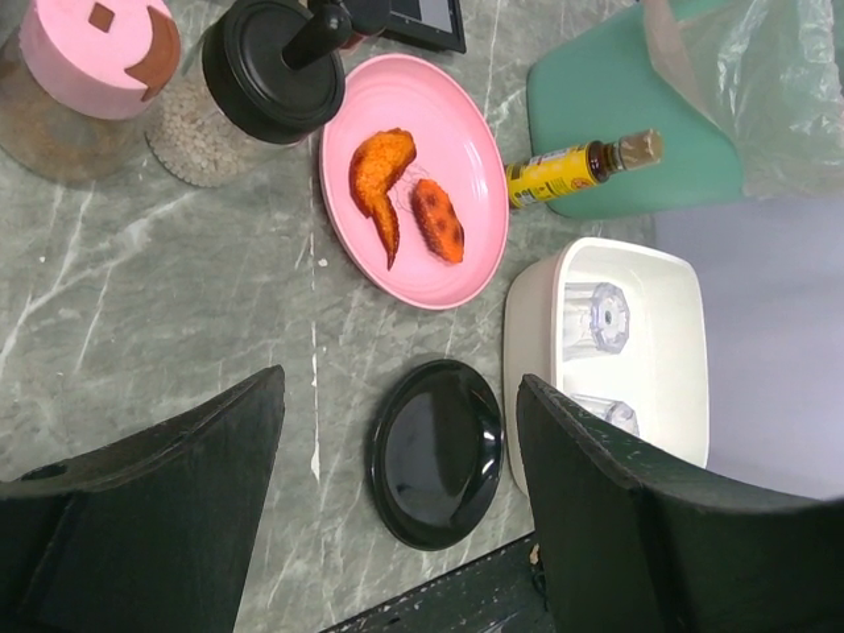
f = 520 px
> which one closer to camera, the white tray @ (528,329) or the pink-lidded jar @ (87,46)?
The pink-lidded jar.
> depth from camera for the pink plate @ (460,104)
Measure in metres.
Around 0.446 m.
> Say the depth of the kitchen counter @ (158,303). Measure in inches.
Around 11.5 in.
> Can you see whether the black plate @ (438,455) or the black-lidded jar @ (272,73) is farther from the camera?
The black plate.
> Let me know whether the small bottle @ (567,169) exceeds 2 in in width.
No.
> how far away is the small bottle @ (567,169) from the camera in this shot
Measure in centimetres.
Around 44.6 cm.
